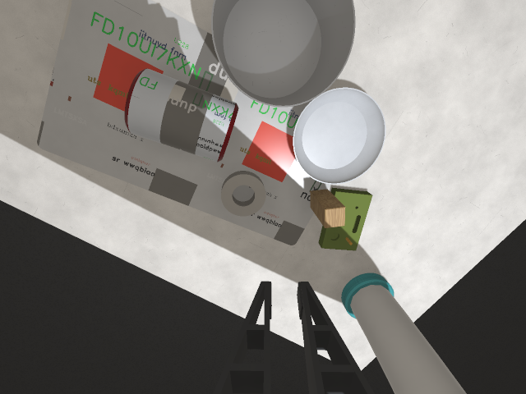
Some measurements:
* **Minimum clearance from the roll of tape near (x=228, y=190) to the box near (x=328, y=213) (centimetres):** 6.9
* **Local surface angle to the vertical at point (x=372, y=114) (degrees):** 41
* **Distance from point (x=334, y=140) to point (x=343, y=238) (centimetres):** 15.4
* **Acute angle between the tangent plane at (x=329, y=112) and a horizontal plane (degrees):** 0
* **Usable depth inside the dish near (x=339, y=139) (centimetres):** 1.9
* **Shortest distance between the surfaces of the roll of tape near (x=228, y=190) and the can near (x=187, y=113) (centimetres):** 3.3
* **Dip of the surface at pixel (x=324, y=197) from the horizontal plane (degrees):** 90
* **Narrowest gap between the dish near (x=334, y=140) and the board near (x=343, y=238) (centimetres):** 1.6
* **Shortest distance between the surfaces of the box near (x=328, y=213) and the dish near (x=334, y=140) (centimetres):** 1.5
